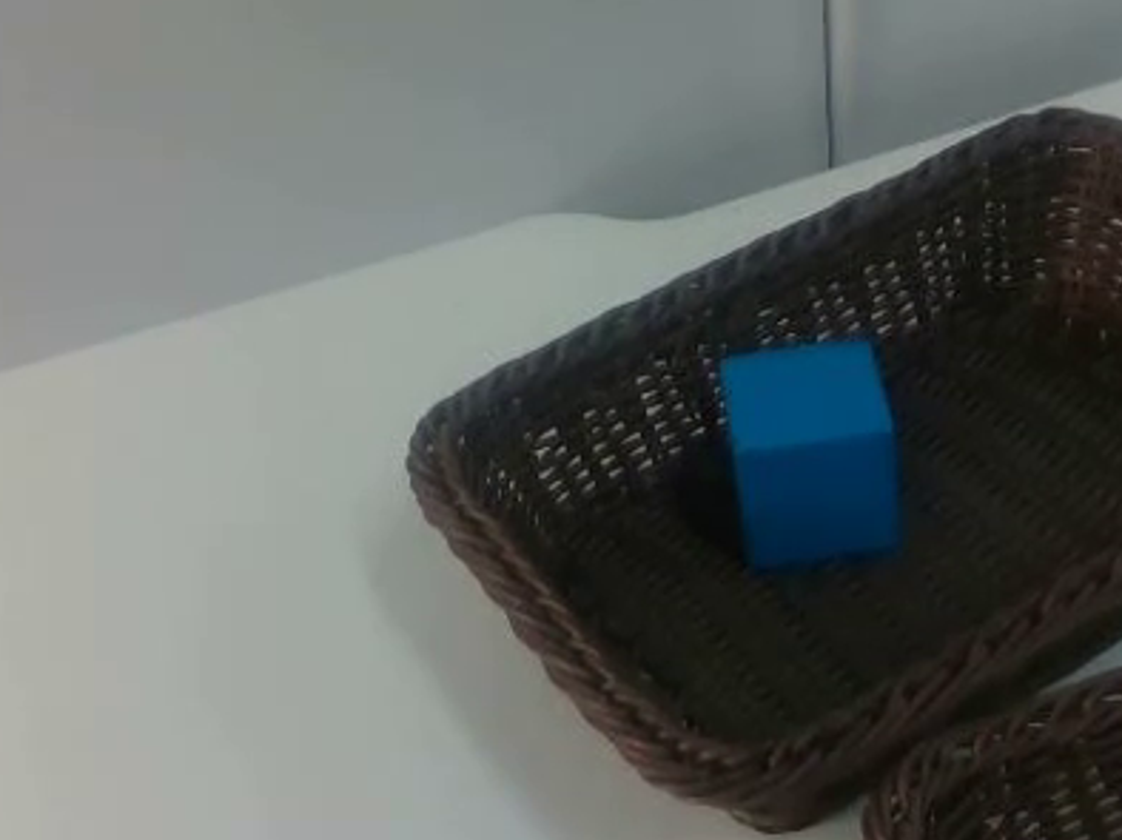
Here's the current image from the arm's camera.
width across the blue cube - 49mm
